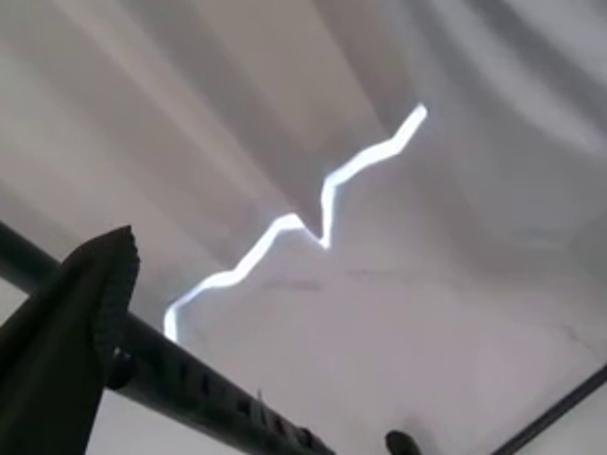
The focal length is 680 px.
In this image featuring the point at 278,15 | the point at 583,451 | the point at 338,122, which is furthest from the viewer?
the point at 338,122

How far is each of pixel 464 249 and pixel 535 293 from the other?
0.15 m

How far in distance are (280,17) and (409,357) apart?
0.59 meters

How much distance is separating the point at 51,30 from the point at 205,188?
1.290ft

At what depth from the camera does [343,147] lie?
1356mm

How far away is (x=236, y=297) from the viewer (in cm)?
135.2

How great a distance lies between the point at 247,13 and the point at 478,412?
0.71 metres

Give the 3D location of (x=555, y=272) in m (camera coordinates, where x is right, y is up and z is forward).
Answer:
(0.410, -0.074, 1.090)

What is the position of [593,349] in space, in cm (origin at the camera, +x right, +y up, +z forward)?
(43.5, -18.4, 99.7)

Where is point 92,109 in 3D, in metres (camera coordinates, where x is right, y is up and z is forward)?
(-0.317, 0.176, 1.056)

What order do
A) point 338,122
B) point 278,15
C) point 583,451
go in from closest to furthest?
point 583,451 → point 278,15 → point 338,122

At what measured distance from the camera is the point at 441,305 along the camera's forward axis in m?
1.15

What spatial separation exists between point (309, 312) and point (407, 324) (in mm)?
195

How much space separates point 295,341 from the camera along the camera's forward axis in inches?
48.86

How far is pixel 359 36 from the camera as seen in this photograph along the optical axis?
1.20 meters

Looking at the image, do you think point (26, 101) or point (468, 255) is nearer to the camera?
point (26, 101)

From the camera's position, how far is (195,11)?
3.426 ft

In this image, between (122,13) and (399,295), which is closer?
(122,13)

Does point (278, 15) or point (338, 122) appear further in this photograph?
point (338, 122)

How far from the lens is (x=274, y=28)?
112.3cm

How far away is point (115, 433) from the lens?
52.01 inches

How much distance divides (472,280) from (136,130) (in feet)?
1.99

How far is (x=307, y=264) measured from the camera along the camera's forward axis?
1318 millimetres
